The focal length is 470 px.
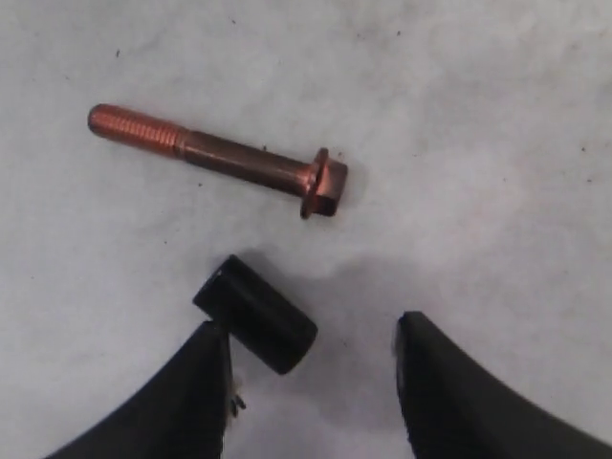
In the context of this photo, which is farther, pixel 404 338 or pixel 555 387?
pixel 555 387

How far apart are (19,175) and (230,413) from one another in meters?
0.091

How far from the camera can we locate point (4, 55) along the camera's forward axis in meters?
0.120

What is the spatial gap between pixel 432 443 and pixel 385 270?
0.046 meters

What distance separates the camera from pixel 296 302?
0.133 m

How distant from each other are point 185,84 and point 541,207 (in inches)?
3.79

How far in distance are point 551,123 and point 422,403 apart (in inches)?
2.88

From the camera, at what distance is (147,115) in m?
0.122

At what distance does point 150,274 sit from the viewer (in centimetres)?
13.4

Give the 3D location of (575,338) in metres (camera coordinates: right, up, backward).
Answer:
(0.073, -0.036, -0.131)

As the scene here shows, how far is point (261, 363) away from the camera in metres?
0.140

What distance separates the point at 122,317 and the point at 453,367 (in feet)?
0.313

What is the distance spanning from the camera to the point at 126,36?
117mm

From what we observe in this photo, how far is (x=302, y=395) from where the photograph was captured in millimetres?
141

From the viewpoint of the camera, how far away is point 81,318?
13.9 centimetres

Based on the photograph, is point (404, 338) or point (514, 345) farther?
point (514, 345)

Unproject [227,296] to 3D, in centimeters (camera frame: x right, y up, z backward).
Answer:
(-2.2, -2.3, -12.5)

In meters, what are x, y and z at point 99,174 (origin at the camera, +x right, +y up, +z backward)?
(-0.056, 0.009, -0.127)

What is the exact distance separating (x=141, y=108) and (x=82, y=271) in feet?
0.165

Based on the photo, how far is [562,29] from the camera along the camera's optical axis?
4.34 inches

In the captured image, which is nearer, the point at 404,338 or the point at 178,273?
the point at 404,338
